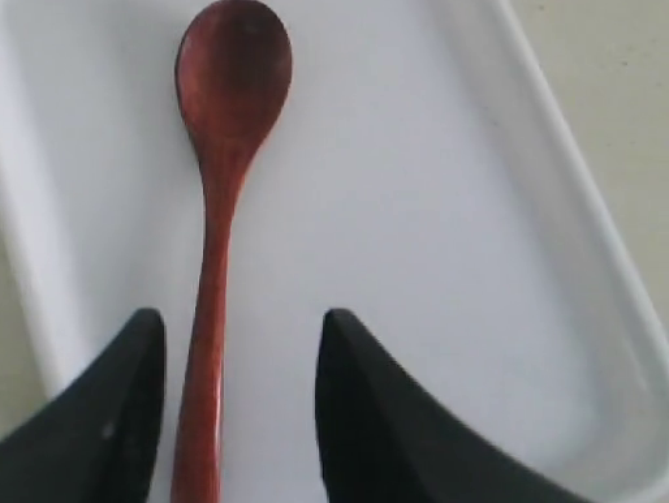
1. The wooden spoon at (233, 71) doesn't move. Which direction in the frame, up or down, does the white tray at (422, 197) have to travel to reach it?
Up.
2. If we want the gripper farther from the white tray at (422, 197), do we nudge it right or left?
Left.
3. Horizontally in the photo, is the path from the wooden spoon at (233, 71) to the white tray at (422, 197) to the right or to the left?
Right.
